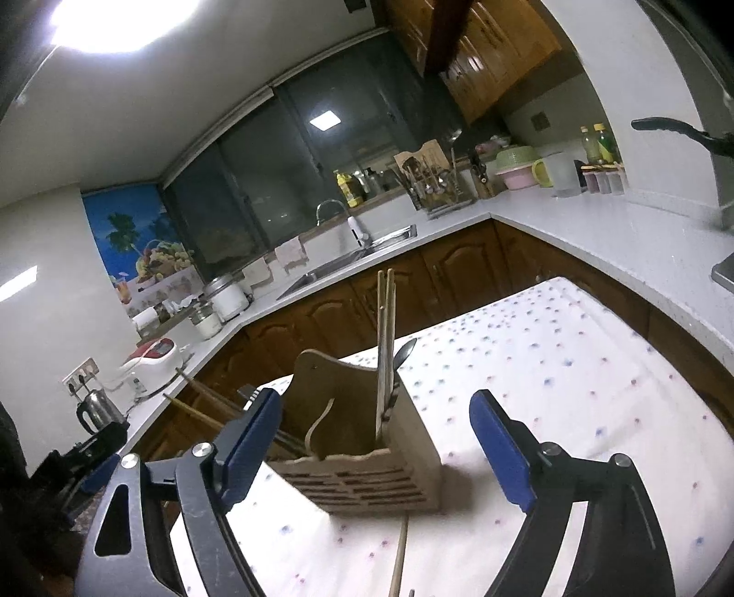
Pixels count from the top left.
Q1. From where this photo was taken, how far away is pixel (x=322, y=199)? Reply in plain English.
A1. Somewhere near 183.4 centimetres.

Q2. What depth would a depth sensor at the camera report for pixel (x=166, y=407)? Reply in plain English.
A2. Close to 88.8 centimetres.

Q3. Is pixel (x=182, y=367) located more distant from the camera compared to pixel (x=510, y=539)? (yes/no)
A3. Yes.

